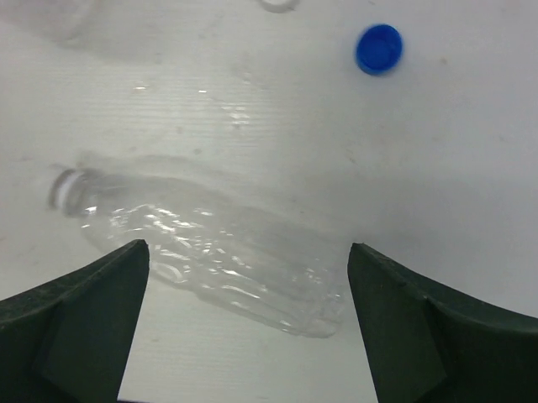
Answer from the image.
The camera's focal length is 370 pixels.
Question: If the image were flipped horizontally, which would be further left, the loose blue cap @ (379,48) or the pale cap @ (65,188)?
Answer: the loose blue cap

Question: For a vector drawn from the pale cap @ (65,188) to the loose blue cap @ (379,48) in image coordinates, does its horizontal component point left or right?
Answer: right

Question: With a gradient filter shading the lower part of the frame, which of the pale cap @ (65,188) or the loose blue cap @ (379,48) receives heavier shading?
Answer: the pale cap

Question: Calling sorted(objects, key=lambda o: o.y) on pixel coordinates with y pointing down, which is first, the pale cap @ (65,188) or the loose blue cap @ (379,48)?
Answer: the loose blue cap

